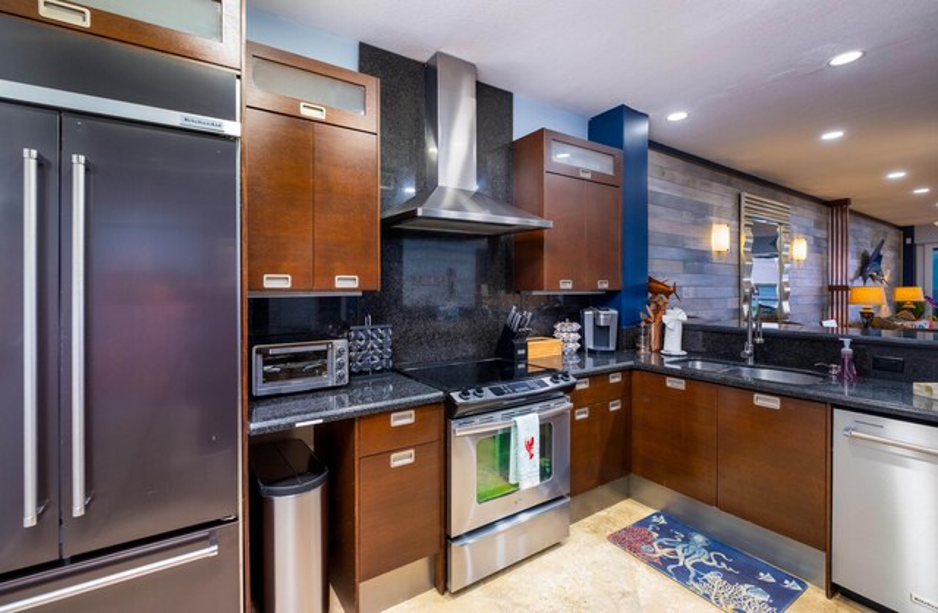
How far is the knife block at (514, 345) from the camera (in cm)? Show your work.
Edge pixels: (508, 326), (508, 368)
Actual size ≈ 27.1 cm
Apparent size = 368 − 326 = 42 px
Focal length ≈ 430 px
Distance from the camera = focal length × actual size / apparent size = 430 × 27.1 / 42 = 277.5 cm
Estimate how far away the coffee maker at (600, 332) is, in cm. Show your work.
Edge pixels: (600, 308), (600, 352)
Actual size ≈ 32.6 cm
Apparent size = 352 − 308 = 44 px
Distance from the camera = focal length × actual size / apparent size = 430 × 32.6 / 44 = 318.6 cm
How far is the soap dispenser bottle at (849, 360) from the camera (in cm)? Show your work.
Edge pixels: (846, 338), (848, 382)
Actual size ≈ 23.1 cm
Apparent size = √((848 − 846)² + (382 − 338)²) = 44 px
Distance from the camera = focal length × actual size / apparent size = 430 × 23.1 / 44 = 225.8 cm
